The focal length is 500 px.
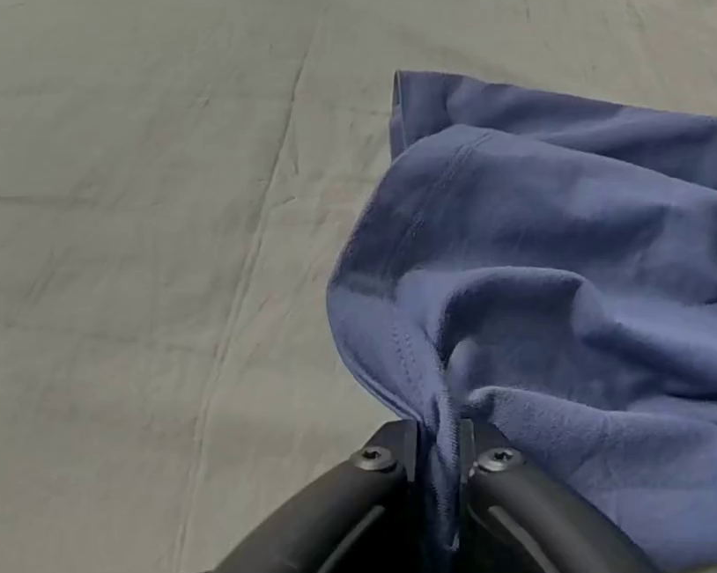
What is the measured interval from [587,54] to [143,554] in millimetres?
325

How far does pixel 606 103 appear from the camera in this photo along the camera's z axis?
0.205 meters

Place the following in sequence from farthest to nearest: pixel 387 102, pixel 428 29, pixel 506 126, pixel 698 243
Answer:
pixel 428 29
pixel 387 102
pixel 506 126
pixel 698 243

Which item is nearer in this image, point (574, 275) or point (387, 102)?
point (574, 275)

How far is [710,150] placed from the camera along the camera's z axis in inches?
6.93

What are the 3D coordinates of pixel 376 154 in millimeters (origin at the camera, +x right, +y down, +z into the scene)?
(8, -59, 221)

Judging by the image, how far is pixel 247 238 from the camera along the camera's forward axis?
0.668ft

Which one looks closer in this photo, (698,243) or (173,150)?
(698,243)

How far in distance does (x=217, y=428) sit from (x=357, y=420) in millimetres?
48

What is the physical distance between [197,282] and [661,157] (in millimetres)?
201

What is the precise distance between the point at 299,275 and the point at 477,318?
0.074 meters

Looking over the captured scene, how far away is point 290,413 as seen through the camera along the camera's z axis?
170 mm

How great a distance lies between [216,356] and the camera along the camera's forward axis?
0.593ft

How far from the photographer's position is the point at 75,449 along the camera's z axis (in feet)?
0.544

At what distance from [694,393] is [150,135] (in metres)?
0.263

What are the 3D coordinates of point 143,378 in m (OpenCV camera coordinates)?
(-0.080, 0.036, 0.178)

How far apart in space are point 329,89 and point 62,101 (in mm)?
165

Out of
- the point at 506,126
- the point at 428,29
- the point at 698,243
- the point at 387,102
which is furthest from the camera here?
the point at 428,29

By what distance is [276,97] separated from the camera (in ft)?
0.797

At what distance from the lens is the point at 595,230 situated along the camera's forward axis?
163mm

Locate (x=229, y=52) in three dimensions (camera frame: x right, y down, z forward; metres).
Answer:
(-0.079, -0.132, 0.264)

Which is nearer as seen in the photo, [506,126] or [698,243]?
[698,243]

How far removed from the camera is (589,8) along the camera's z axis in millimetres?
276
